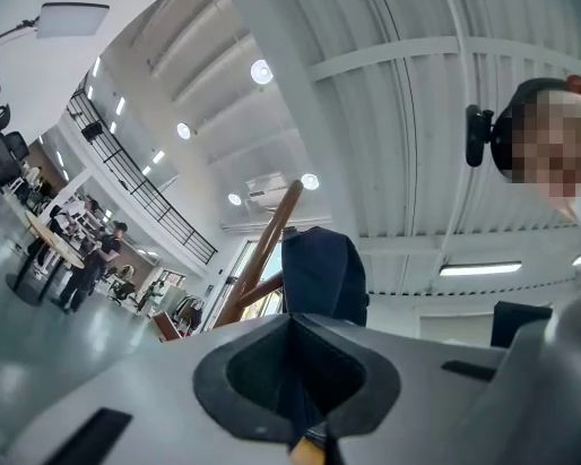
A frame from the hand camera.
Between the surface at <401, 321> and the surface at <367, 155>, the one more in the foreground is the surface at <367, 155>.
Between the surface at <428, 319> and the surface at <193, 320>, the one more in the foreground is the surface at <428, 319>.
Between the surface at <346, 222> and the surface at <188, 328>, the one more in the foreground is the surface at <346, 222>.
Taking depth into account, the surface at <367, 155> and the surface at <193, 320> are 5.9 metres apart.
